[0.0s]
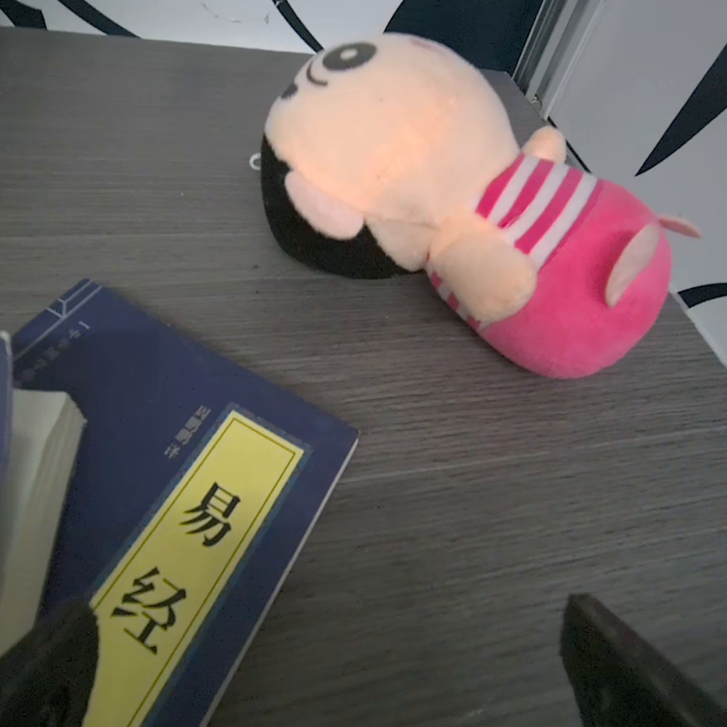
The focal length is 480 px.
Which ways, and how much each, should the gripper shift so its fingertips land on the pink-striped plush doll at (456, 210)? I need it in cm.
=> 5.2 cm to the right, 4.7 cm up, 12.9 cm forward
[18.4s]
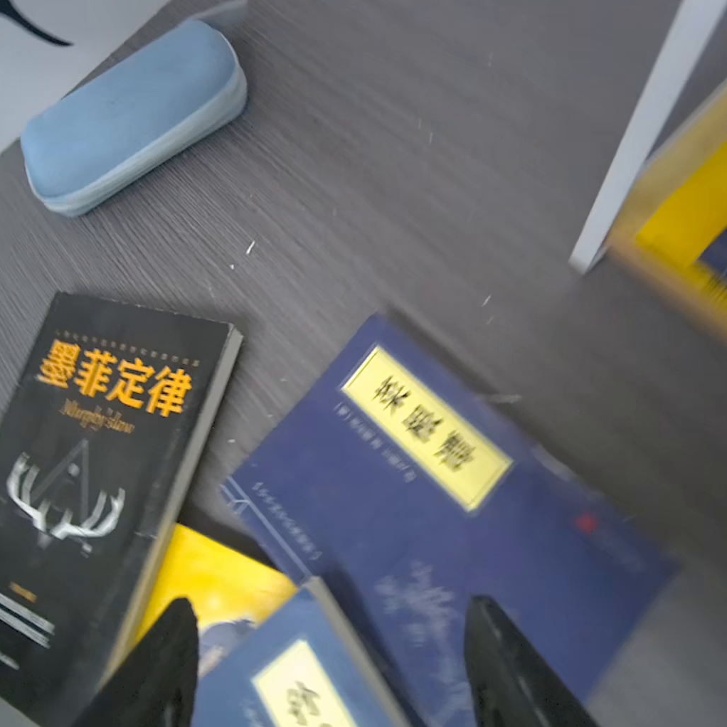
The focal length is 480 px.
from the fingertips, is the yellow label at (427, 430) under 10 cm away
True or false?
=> false
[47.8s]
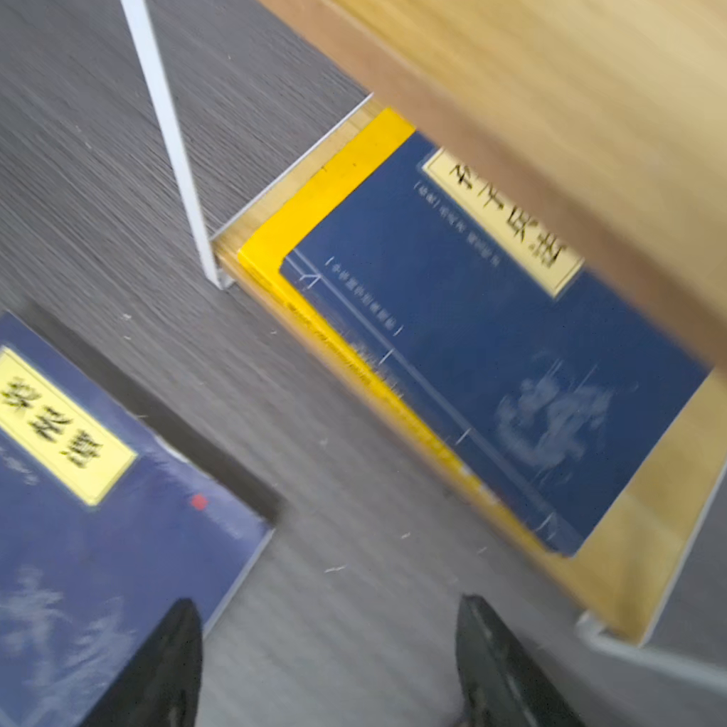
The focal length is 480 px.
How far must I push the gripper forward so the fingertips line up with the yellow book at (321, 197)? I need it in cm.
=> ~21.0 cm
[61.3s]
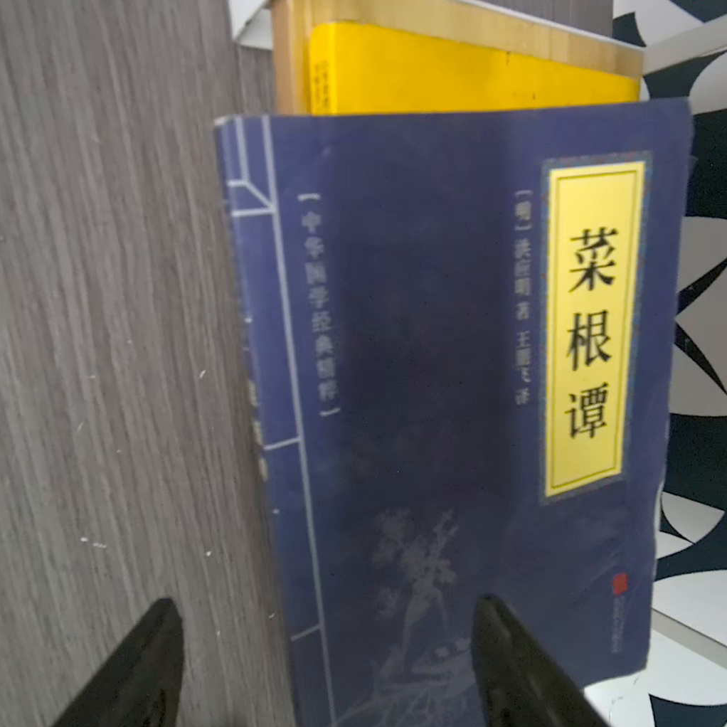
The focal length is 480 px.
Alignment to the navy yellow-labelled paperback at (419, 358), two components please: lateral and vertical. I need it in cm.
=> 2.4 cm to the right, 2.9 cm up
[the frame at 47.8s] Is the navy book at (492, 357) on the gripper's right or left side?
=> right
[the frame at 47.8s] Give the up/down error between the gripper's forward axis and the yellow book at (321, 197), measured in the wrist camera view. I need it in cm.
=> 3.7 cm up
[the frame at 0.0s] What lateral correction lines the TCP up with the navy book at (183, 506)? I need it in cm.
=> 4.4 cm to the left
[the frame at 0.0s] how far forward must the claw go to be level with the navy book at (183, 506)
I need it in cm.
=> ~5.1 cm
